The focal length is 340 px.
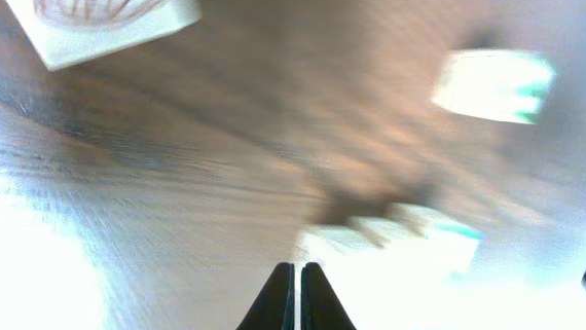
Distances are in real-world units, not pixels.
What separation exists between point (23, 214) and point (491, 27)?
9.28 inches

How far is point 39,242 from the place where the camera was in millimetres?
101

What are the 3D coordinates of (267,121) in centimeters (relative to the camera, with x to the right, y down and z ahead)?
(-1.0, -1.7, 13.1)

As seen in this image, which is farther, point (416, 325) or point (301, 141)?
point (416, 325)

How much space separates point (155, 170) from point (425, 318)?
9.54 inches

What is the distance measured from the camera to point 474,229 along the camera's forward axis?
26.1 centimetres

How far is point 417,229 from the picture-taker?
172mm

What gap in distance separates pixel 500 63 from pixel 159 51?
0.507 ft

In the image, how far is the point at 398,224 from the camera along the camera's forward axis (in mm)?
182

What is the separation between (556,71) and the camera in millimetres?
255

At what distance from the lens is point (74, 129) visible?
97 millimetres

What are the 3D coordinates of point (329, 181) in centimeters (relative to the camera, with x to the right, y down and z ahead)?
(1.7, 0.8, 15.9)

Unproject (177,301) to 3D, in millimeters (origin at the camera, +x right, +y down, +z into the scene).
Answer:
(-46, 55, 134)

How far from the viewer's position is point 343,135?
0.154m

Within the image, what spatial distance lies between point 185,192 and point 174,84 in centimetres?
3.9

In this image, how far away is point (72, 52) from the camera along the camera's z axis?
0.220 ft

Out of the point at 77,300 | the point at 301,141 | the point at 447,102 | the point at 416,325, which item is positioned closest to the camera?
the point at 77,300

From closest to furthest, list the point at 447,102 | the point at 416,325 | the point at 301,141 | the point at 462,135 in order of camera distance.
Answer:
the point at 301,141, the point at 447,102, the point at 462,135, the point at 416,325

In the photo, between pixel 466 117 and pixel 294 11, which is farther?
pixel 466 117

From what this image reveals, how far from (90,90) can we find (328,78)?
8.6 cm

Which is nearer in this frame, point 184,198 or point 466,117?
point 184,198

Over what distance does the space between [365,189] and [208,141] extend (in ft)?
0.295

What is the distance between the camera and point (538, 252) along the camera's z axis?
0.367 meters
